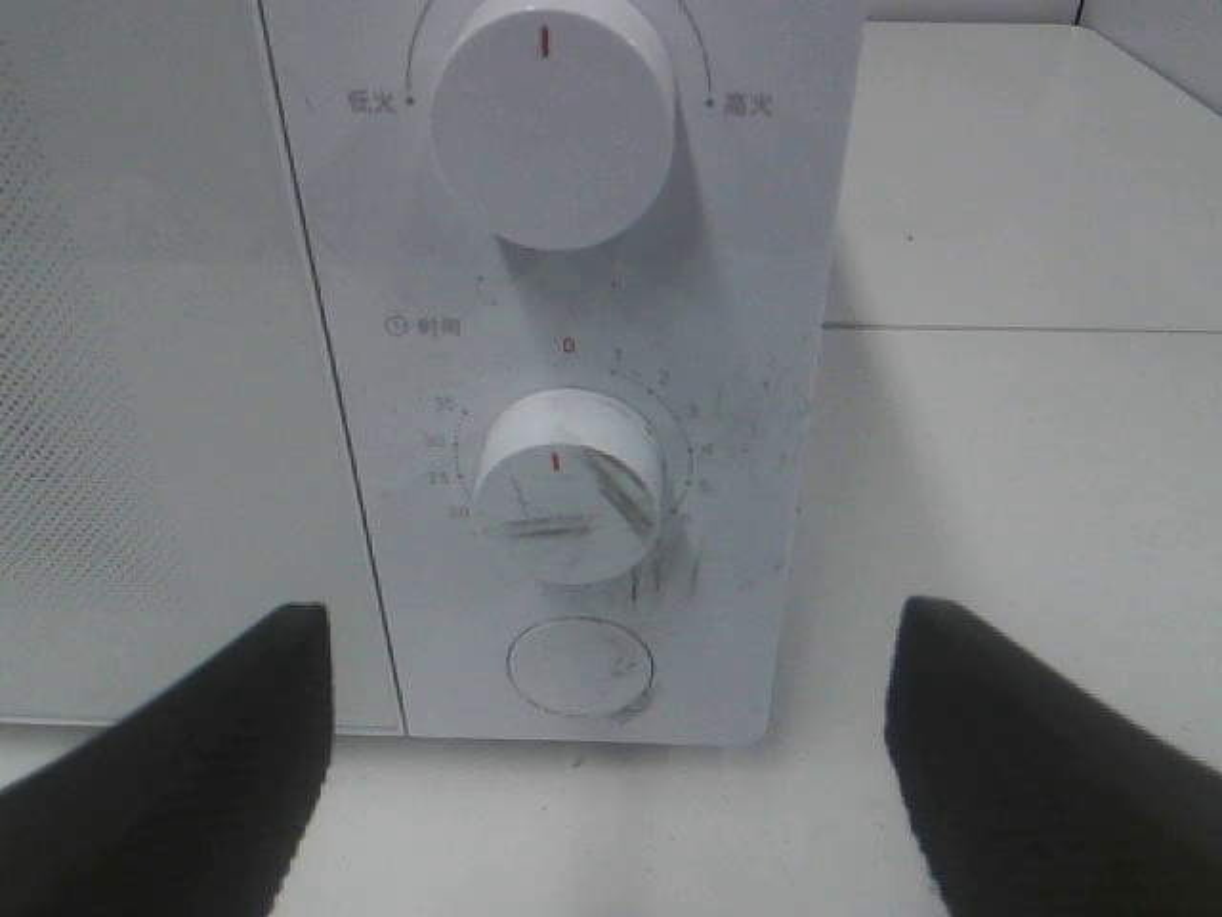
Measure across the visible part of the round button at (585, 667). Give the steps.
Real size ≈ 3.5 cm
Opposite edges: (508, 667), (652, 667)
Size in the image = 652 - 508 = 144 px
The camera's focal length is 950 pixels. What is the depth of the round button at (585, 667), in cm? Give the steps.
Depth = focal length * real size / size in the image = 950 * 3.5 / 144 = 23.1 cm
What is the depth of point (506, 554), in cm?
19.1
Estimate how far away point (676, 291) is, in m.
0.172
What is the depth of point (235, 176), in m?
0.166
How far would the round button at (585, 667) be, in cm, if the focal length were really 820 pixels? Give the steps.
Depth = focal length * real size / size in the image = 820 * 3.5 / 144 = 19.9 cm
